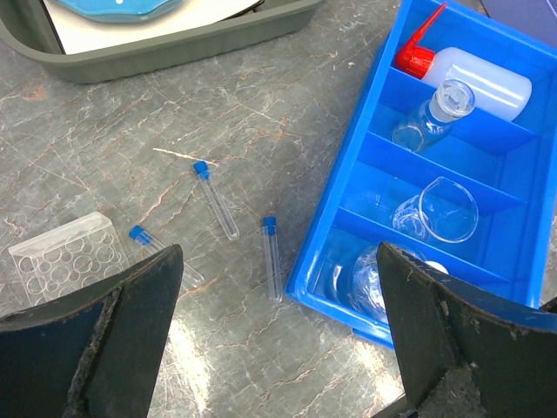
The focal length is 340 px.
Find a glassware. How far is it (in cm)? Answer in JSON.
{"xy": [428, 124], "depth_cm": 33.8}
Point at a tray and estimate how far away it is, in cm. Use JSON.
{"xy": [26, 30], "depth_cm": 34.3}
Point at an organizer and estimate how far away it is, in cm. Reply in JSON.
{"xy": [503, 160], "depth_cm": 39.6}
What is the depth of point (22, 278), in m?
0.31
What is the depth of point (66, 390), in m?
0.07
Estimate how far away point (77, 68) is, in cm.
32.0
